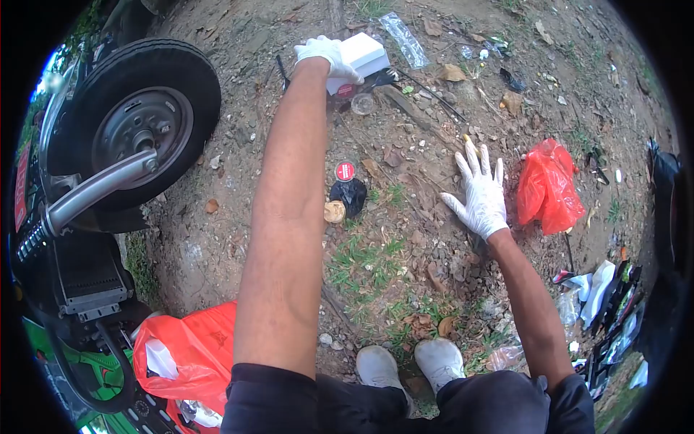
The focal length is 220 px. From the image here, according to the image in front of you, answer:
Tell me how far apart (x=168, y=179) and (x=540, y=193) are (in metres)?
1.013

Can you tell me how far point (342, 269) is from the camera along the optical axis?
517 millimetres

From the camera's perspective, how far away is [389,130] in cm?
44.9

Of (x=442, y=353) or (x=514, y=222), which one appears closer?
(x=514, y=222)

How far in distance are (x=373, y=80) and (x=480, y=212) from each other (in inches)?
14.75

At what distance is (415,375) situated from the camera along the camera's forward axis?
519 millimetres

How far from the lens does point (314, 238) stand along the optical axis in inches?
8.27

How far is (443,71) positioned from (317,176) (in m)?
0.414

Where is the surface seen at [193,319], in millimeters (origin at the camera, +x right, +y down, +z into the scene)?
(-380, 233, 401)

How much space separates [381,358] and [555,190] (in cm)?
56.9

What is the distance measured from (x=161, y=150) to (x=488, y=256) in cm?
88.4

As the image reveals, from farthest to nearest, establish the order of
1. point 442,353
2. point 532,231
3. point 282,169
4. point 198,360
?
point 442,353
point 532,231
point 198,360
point 282,169

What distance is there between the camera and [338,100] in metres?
0.452

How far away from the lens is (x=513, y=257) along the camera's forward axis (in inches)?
12.63

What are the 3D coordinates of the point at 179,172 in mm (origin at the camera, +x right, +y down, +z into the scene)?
(-583, -172, 578)

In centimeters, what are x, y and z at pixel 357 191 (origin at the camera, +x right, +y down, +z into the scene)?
(1.7, -6.8, 47.9)

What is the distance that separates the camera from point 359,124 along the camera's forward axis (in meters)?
0.461

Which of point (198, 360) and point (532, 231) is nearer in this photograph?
point (198, 360)

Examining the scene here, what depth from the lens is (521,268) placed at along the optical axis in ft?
0.977

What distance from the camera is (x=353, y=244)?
49.9 cm

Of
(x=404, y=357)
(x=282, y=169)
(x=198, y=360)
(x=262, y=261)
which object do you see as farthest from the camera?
(x=404, y=357)

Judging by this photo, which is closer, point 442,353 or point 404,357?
point 442,353

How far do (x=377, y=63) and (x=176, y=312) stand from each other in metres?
1.418
